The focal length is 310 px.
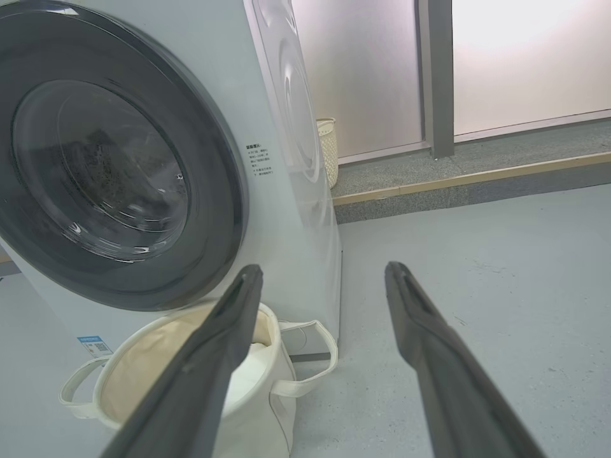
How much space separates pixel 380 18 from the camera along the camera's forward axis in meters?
1.178

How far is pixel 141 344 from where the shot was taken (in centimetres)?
59.1

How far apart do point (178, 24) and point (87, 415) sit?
56.3cm

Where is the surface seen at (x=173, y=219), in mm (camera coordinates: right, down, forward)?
(-230, -16, 564)

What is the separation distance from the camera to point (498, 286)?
2.496ft

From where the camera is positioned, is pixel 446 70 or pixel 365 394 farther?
pixel 446 70

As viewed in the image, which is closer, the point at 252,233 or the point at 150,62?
the point at 150,62

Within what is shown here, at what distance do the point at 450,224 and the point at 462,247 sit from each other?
0.476 feet

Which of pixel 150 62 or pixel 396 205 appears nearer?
pixel 150 62

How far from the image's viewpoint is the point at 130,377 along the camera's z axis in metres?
0.561

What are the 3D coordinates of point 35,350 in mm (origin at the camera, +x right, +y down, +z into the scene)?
(-869, 391, 1033)

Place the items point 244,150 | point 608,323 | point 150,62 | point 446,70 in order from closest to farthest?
point 150,62 < point 244,150 < point 608,323 < point 446,70

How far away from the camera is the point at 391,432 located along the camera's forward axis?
1.718 feet

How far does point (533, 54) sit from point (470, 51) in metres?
0.249

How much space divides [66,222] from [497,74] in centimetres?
150.1

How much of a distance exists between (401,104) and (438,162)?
0.299 meters

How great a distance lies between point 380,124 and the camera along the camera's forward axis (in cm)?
137.6

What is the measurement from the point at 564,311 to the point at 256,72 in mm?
770

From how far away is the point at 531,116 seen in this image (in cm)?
127.4

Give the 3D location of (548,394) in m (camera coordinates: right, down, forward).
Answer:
(0.417, 0.285, 0.506)

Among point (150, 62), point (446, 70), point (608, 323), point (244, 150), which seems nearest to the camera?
point (150, 62)

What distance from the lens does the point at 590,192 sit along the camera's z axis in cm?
100.8

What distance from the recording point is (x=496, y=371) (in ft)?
1.863
